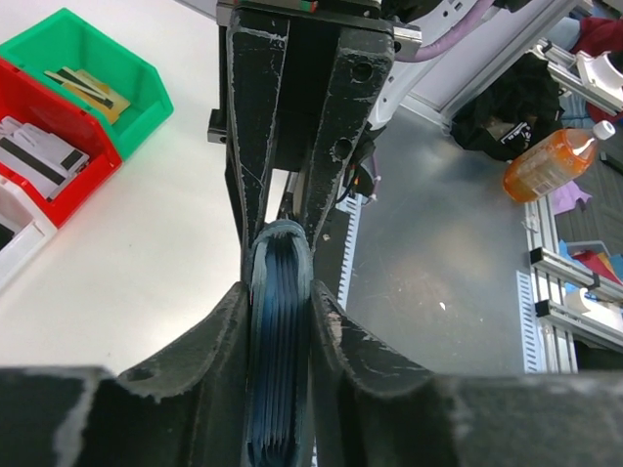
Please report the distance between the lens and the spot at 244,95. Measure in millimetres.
161
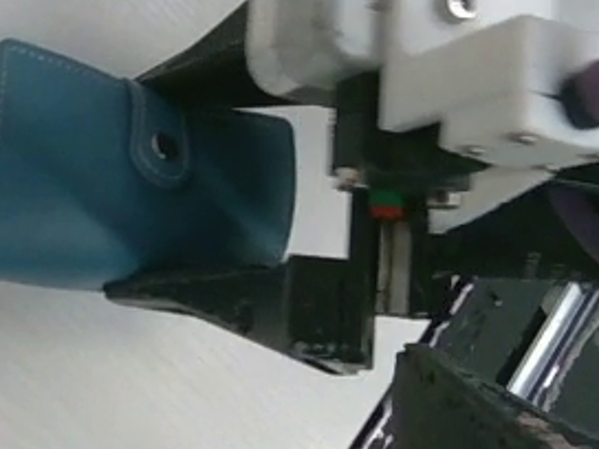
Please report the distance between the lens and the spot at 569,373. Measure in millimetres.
452
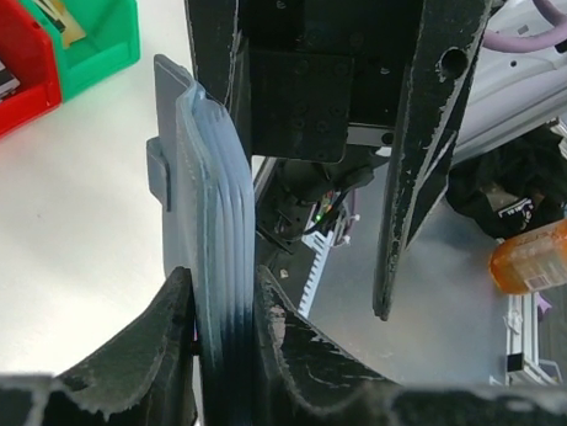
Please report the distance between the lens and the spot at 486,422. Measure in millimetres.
34
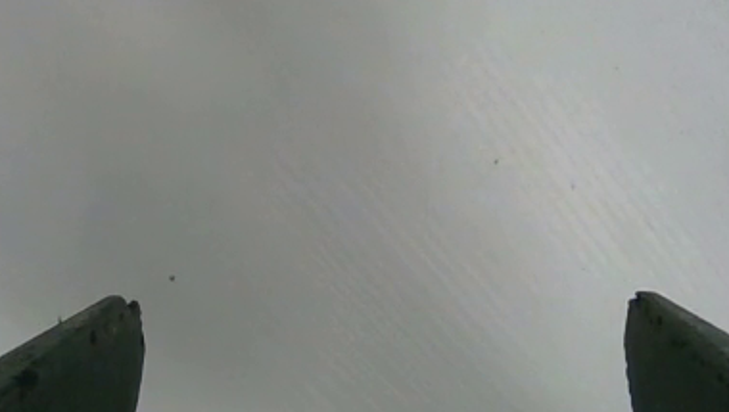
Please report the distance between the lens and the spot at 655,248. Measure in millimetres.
286
